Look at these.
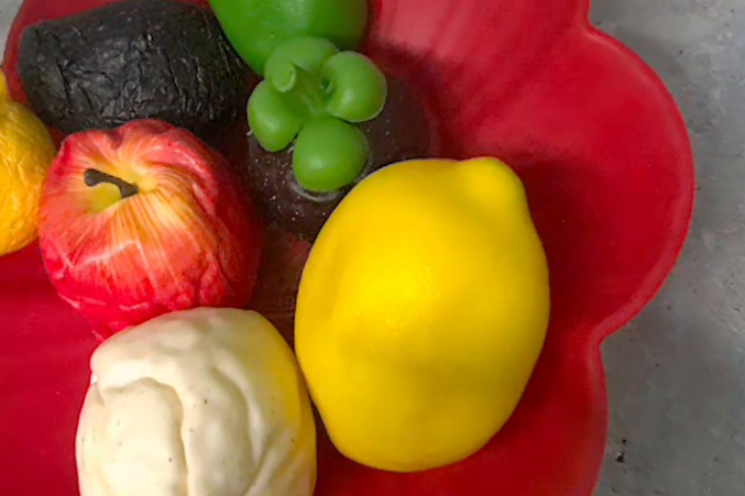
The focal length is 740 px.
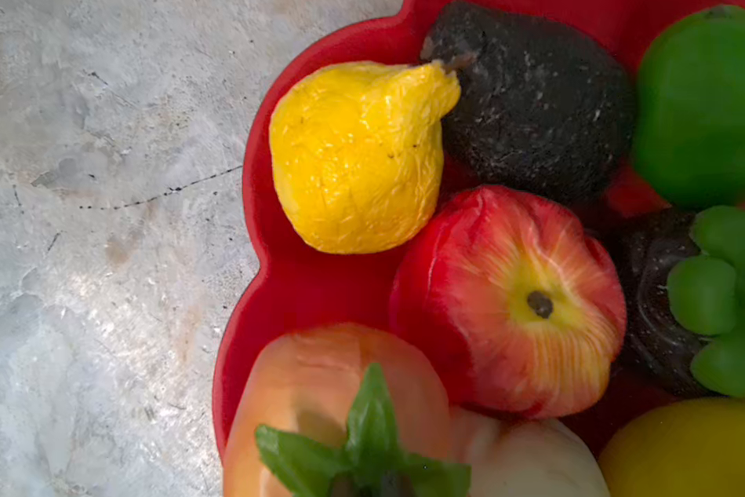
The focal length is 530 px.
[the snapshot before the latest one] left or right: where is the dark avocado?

left

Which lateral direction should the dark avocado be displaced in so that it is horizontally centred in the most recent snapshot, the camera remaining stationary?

left

